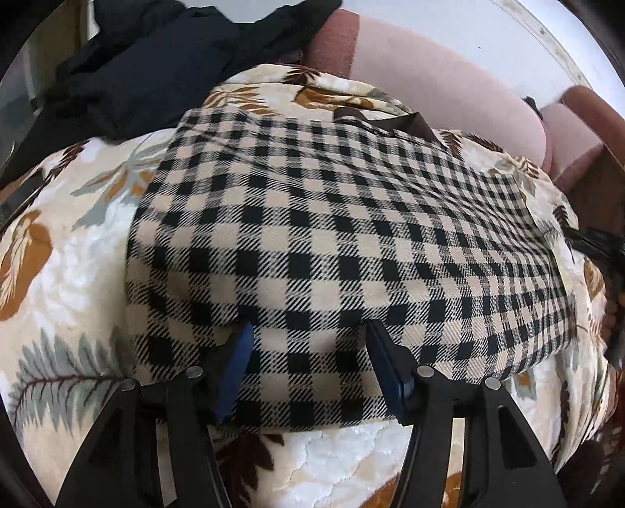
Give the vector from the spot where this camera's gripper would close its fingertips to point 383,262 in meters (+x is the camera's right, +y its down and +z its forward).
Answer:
(0.042, -0.034, 0.002)

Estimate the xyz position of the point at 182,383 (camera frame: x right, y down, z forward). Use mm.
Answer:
(-43, 41, 65)

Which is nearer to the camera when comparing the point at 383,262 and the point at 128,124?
the point at 383,262

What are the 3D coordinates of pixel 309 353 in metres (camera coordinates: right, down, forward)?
(0.000, 0.045, 0.112)

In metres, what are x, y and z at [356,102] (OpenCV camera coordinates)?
(0.083, -0.283, 0.357)

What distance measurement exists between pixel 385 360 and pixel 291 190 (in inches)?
4.44

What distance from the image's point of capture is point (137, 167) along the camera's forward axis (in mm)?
170

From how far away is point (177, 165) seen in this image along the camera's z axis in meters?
0.149

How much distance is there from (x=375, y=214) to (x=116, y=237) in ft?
0.592

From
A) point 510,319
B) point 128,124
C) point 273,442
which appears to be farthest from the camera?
point 128,124

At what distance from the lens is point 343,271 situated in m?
0.124

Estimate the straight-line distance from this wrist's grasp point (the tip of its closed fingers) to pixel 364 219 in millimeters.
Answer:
72

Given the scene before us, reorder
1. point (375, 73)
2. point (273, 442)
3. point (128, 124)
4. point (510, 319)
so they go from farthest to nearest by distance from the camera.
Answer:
point (375, 73)
point (128, 124)
point (510, 319)
point (273, 442)

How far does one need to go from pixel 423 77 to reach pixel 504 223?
37.2 cm

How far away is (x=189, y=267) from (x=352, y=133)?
0.215 meters

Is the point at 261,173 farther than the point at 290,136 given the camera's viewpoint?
No

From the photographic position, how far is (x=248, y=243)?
0.119 m

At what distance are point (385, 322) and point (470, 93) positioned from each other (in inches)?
23.35

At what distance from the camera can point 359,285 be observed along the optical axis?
123 mm

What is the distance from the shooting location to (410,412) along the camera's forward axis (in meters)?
0.062

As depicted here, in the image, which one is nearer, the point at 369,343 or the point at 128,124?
the point at 369,343

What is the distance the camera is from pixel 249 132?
0.191 m

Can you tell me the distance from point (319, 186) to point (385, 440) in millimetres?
179

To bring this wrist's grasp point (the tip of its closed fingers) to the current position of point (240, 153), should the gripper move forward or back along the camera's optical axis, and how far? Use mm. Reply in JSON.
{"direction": "forward", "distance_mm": 43}

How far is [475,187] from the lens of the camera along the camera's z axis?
0.267 metres

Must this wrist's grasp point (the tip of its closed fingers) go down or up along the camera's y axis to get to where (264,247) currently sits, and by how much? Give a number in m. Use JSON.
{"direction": "up", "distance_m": 0.042}

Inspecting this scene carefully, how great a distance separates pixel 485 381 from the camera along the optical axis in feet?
0.197
